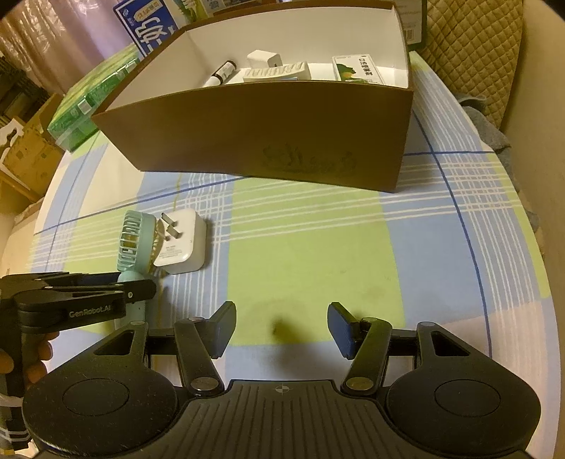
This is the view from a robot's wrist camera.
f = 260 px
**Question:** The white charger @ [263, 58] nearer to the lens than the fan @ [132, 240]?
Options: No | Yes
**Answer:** No

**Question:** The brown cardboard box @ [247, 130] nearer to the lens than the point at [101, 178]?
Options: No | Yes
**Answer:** Yes

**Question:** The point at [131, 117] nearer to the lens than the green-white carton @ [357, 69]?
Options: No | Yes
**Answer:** Yes

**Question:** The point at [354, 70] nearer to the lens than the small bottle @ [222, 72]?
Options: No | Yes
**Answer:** Yes

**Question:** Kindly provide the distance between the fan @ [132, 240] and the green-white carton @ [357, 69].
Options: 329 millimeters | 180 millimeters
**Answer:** 329 millimeters

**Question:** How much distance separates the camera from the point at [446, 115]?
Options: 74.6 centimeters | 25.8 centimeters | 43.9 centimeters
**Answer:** 25.8 centimeters

